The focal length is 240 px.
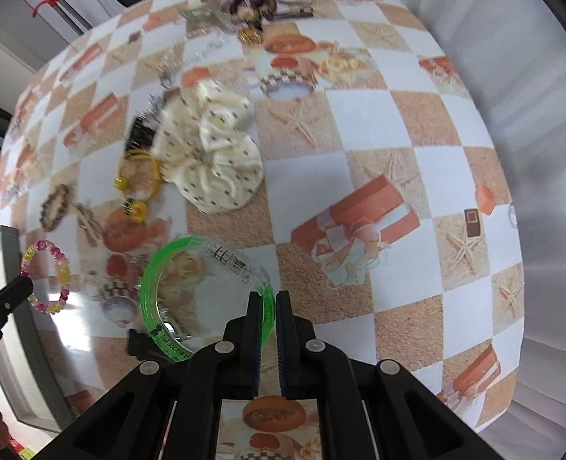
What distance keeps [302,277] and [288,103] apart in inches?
5.79

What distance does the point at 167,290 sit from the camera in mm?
176

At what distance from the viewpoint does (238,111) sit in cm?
14.9

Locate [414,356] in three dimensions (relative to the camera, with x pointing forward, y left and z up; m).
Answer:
(0.165, -0.114, -0.106)

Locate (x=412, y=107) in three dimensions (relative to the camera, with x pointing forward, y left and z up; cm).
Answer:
(19.2, -12.7, 12.0)

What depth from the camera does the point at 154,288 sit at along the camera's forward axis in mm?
126

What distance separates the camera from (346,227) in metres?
0.18

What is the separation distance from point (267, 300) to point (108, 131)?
0.793 ft

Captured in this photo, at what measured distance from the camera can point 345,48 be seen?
0.20 m

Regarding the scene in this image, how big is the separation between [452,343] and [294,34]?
350 mm

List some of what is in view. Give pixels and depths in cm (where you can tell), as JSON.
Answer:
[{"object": "cream dotted scrunchie", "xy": [210, 158], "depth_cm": 16.9}, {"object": "green bangle", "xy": [154, 284]}]

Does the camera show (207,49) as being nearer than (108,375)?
No

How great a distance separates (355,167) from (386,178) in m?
0.03

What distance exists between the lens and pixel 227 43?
0.21 meters

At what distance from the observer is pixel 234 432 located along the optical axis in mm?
159

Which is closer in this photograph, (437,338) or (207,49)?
(437,338)

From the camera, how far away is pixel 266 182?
0.18 metres
